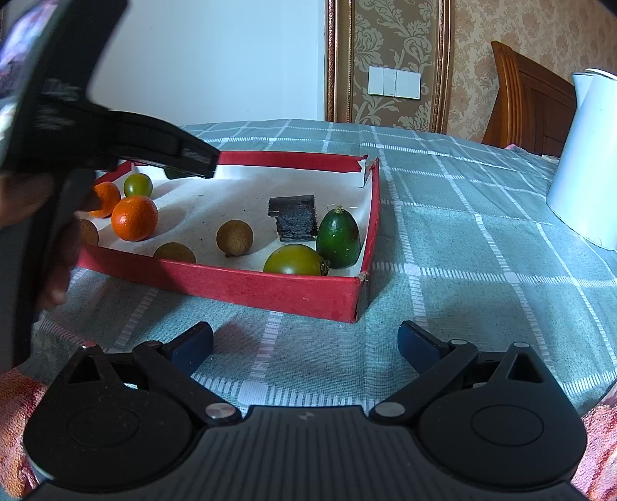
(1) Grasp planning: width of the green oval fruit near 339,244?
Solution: Approx. 0.029 metres.
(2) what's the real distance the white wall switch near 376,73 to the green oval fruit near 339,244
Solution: Approx. 0.775 metres.
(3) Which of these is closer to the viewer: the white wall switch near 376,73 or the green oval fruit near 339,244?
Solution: The green oval fruit.
